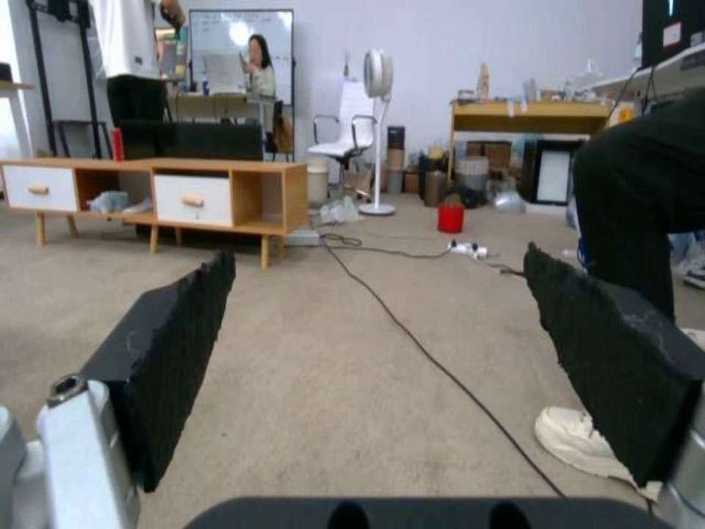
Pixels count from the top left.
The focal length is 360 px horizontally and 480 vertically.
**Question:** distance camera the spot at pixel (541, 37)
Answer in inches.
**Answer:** about 155.1 inches

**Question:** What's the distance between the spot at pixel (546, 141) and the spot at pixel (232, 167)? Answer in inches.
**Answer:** about 116.3 inches

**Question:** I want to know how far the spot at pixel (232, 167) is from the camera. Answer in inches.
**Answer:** about 69.3 inches

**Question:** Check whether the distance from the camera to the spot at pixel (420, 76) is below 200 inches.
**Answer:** yes

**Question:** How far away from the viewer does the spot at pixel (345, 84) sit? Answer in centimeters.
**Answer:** about 378.8 centimeters

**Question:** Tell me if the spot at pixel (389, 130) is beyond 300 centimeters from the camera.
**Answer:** yes

